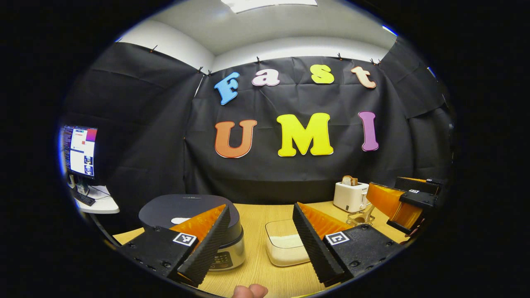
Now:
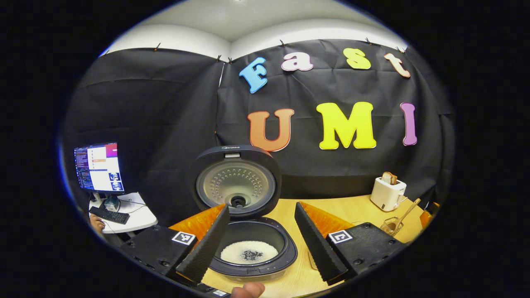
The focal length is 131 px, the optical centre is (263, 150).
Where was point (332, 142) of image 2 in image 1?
[290, 149]
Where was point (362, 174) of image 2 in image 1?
[320, 178]
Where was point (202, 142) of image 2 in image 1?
[171, 146]
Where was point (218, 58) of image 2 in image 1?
[200, 69]
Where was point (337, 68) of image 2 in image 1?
[301, 83]
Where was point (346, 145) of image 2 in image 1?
[303, 152]
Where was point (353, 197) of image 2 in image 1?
[314, 201]
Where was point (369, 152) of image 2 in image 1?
[327, 159]
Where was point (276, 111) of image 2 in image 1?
[241, 121]
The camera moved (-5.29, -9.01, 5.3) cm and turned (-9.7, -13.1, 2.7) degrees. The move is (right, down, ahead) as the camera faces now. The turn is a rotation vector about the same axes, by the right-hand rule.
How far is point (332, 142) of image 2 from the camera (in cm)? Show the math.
Match in image 1: (290, 149)
Lens distortion: too large to triangulate
Depth ≈ 63.0 cm
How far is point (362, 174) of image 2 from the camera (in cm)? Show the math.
Match in image 1: (320, 178)
Lens distortion: too large to triangulate
Depth ≈ 56.3 cm
